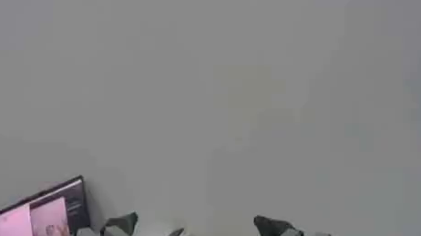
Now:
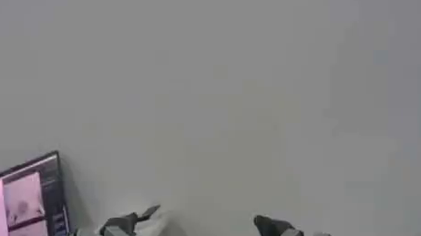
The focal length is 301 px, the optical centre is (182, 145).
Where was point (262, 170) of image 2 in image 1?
[288, 191]
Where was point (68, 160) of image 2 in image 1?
[93, 185]
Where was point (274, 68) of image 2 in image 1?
[295, 88]
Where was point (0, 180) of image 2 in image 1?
[27, 206]
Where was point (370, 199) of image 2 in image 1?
[404, 218]
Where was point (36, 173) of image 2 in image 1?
[62, 198]
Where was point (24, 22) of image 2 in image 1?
[49, 53]
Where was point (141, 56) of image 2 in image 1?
[162, 81]
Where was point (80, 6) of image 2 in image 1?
[102, 36]
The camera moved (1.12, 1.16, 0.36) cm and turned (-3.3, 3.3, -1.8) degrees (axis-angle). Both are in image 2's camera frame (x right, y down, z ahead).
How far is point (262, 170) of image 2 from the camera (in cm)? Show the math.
Same point in image 1: (288, 191)
Lens distortion: small
With the camera's turn undone = (288, 191) rotated by (3.3, -3.3, 1.8) degrees = (267, 176)
Parallax in y = 176 − 170 = 6 px, too small to triangulate
Estimated depth ≈ 68.5 cm
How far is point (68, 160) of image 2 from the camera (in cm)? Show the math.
Same point in image 1: (93, 185)
Lens distortion: small
With the camera's turn undone = (93, 185) rotated by (3.3, -3.3, 1.8) degrees = (73, 165)
Parallax in x = 73 − 68 = 5 px, too small to triangulate
Estimated depth ≈ 82.9 cm
